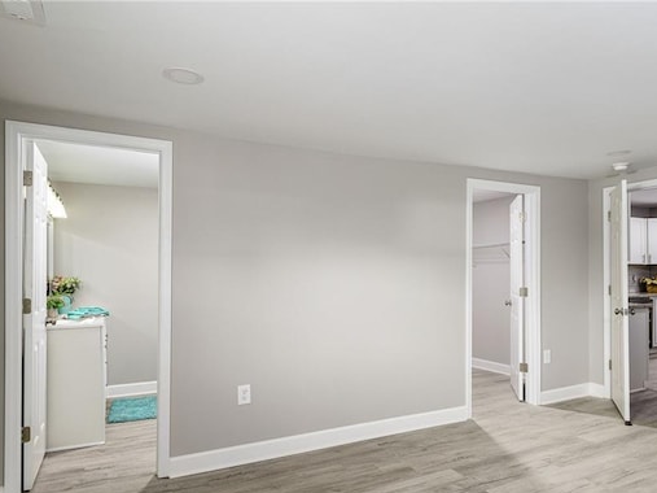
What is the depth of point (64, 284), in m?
5.004
